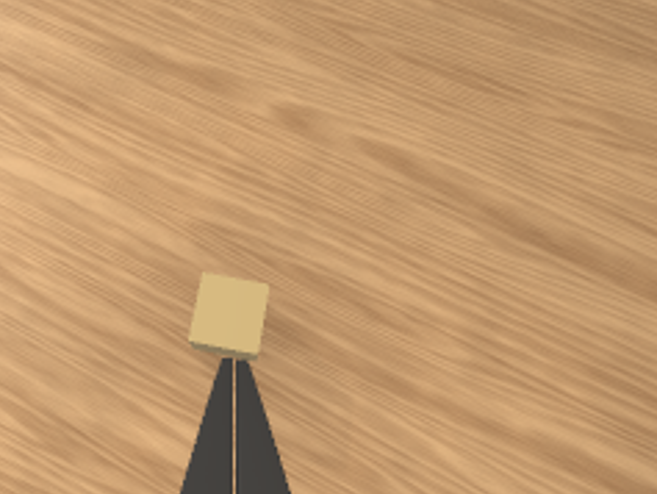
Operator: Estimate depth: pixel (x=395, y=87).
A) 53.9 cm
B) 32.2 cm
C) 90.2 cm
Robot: B
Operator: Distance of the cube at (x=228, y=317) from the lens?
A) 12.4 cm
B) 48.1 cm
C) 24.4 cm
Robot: C
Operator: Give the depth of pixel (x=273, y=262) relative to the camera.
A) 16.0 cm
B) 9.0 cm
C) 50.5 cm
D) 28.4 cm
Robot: D
